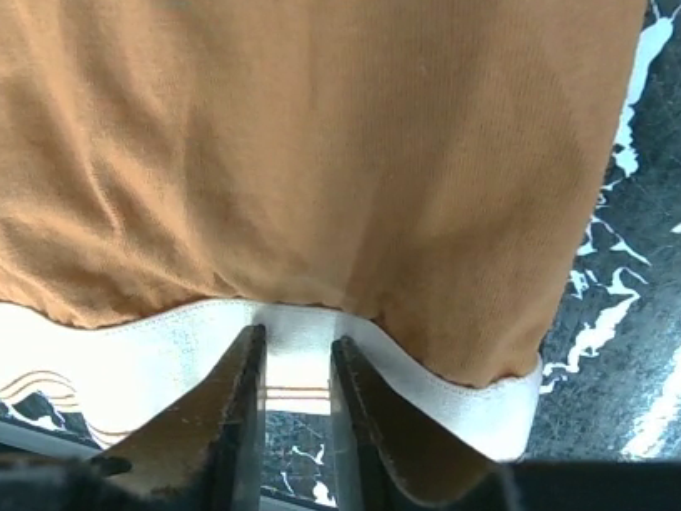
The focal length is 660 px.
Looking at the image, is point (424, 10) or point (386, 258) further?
point (386, 258)

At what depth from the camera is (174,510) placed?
61mm

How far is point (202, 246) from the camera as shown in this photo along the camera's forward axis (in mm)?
130

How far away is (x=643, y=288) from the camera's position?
126mm

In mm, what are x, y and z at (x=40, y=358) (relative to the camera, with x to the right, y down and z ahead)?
(-80, 27, 169)

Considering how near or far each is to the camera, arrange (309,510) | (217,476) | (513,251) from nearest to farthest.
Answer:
(217,476), (513,251), (309,510)

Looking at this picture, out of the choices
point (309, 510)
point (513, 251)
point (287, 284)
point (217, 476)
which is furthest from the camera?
point (309, 510)

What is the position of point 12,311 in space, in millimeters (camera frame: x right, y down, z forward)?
(-82, 14, 158)

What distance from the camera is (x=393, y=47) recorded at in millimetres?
99

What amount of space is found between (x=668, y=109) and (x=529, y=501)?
85mm

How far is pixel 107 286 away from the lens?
0.146 meters

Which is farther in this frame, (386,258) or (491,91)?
(386,258)

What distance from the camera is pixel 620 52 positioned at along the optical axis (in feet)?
0.306

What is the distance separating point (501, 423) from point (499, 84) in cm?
7.3

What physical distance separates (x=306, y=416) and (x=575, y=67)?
0.119m

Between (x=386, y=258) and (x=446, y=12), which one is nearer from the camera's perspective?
(x=446, y=12)

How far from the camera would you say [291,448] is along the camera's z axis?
192 millimetres

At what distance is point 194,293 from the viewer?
0.142m

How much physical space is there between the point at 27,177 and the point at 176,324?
45mm

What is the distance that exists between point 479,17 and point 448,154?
0.021 m

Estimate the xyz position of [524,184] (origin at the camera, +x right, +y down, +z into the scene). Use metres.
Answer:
(0.029, -0.011, 0.105)

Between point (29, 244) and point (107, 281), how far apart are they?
0.74 inches

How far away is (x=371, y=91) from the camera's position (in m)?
0.104
